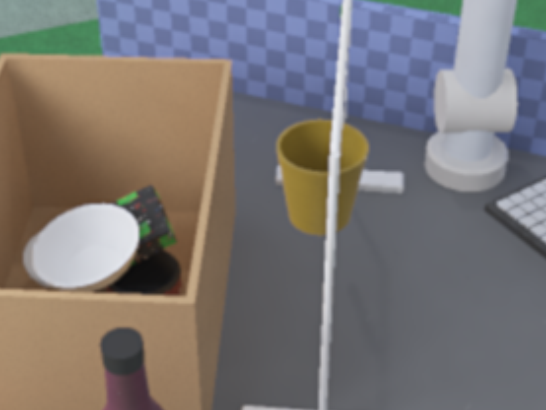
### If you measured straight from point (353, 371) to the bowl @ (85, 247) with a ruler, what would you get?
0.32m

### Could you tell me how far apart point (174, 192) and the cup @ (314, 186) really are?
0.37m

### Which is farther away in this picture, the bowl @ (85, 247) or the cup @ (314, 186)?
the bowl

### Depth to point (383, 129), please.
1.43m

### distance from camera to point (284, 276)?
1.21m

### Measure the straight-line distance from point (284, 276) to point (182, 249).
0.13m

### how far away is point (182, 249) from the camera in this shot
1.24m

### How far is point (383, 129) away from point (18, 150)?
0.50m

